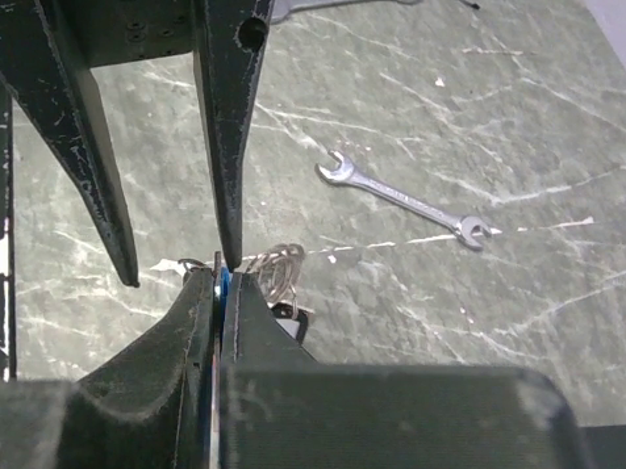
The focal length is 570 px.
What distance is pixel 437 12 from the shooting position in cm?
68.4

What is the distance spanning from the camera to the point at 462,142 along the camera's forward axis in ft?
1.971

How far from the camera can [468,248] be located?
0.543 metres

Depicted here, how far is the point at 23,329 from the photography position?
39.3 cm

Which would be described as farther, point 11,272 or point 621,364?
point 621,364

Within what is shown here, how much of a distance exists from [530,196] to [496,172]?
1.60 inches

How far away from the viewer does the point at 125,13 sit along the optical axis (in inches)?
6.45

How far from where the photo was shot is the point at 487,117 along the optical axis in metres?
0.629

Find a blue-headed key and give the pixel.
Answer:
(217, 276)

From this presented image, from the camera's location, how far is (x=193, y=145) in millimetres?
503

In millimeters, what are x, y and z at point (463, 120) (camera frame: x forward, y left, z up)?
(616, -155, 121)

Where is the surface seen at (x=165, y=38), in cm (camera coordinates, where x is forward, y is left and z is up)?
(18.4, 5.0, 6.6)

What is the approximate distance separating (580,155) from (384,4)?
0.273 metres

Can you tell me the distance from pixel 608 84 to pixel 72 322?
0.656 metres

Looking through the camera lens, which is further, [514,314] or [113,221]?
[514,314]

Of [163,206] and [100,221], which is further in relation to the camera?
[163,206]

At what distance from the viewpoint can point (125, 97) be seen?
50.4 centimetres

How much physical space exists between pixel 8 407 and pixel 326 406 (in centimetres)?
1.8
